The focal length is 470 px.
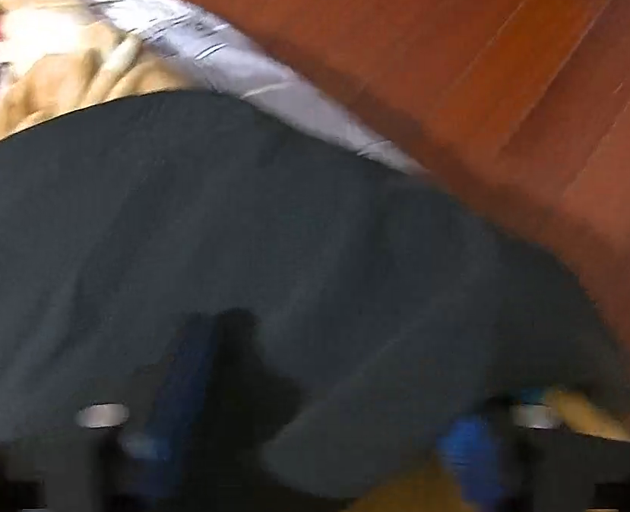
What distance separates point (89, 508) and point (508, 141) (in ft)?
2.267

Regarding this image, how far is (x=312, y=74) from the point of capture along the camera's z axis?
799 millimetres

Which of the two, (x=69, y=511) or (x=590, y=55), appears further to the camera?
(x=590, y=55)

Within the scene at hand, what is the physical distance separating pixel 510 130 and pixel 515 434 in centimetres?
65.4

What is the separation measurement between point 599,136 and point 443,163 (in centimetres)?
24.6

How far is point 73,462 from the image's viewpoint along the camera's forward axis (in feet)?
0.218

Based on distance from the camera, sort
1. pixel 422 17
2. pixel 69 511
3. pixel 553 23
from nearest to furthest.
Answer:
pixel 69 511, pixel 553 23, pixel 422 17

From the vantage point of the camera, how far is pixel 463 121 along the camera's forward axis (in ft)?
2.198

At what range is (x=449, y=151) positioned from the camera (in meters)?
0.671

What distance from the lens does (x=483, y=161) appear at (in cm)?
64.7

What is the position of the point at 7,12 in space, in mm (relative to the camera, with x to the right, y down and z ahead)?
(-338, -256, 381)

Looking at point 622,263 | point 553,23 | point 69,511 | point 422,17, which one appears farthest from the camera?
point 422,17

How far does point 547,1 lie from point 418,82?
278mm

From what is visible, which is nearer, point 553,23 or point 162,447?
point 162,447

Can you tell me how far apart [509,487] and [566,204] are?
0.621 metres

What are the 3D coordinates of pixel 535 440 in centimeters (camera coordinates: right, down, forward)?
(3.9, 3.4, 7.3)

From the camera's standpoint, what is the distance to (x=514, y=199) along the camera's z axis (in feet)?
2.035

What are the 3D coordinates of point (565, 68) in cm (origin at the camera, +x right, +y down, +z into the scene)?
(39.1, -28.2, 61.4)

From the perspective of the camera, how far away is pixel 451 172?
0.664m

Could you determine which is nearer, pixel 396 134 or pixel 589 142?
pixel 589 142

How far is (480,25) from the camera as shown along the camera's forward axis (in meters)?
0.683

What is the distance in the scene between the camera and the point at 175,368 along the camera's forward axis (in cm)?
9.4
